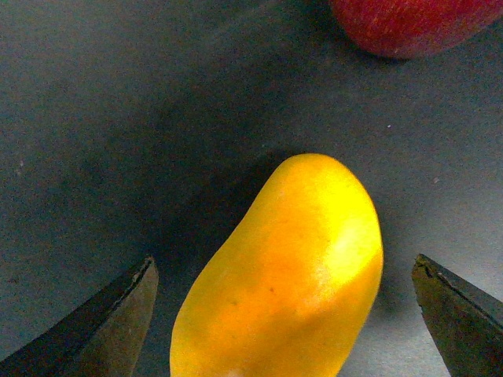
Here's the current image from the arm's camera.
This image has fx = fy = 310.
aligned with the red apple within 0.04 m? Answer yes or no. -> no
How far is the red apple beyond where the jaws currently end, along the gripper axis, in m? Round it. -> 0.04
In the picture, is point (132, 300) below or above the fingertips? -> below
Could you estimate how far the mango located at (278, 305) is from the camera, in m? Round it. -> 0.09
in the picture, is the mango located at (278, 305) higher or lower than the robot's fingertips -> lower
